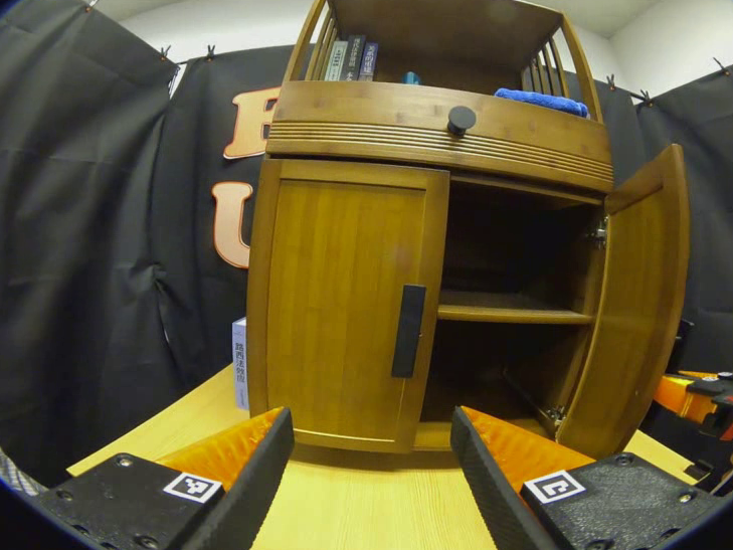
Tell me how far into the scene the point at (177,254) sits, measured from the camera. I need it in cm. Answer in a sentence.
The point at (177,254) appears at a camera distance of 101.4 centimetres.
Now determine: the point at (216,187) or the point at (487,115), which is farther from the camera? Answer in a sentence.
From the camera's viewpoint, the farther of the point at (216,187) and the point at (487,115) is the point at (216,187).
In terms of depth, which comes first from the camera: the point at (452,354) or the point at (524,101)? Answer in a sentence.
Checking the point at (452,354) against the point at (524,101), the one with less depth is the point at (524,101).
Range to the point at (232,215), in cm? Answer in a sentence.
The depth of the point at (232,215) is 102.2 centimetres.
what is distance between the point at (487,115) and the point at (216,187)
I need it in cm. Answer in a sentence.
The distance from the point at (487,115) to the point at (216,187) is 93.8 centimetres.
Give the depth of the point at (374,440) relative to the camera. I need it in cm. Answer in a sentence.
The estimated depth of the point at (374,440) from the camera is 47.3 centimetres.
